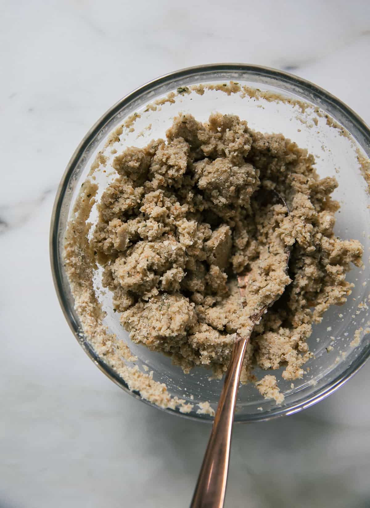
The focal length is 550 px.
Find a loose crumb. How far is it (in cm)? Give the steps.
Pixel: (270, 388)
Edge pixels: (261, 379), (281, 402)
Apparent span = sqrt((281 - 261)^2 + (402 - 379)^2) = 30 px
Real span: about 1.6 cm
Distance from the camera = focal length * real span / apparent span = 550 * 1.6 / 30 = 29.3 cm
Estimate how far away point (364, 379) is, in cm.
32.8
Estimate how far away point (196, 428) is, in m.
0.330
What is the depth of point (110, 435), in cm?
33.1
